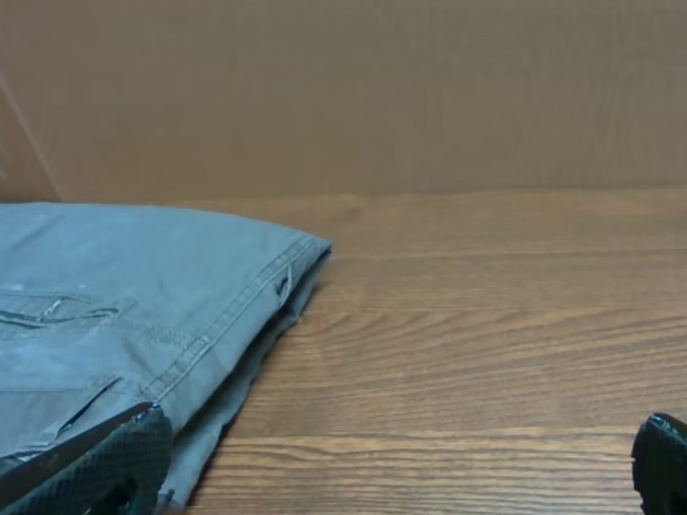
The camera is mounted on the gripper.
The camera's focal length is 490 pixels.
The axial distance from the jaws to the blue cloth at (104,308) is 188 millimeters.
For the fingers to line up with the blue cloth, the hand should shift 188 millimeters to the left.
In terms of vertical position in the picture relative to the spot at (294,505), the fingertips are further up.
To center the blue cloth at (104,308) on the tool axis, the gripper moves 188 millimeters to the left and 89 millimeters down.
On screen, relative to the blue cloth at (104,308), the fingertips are lower.
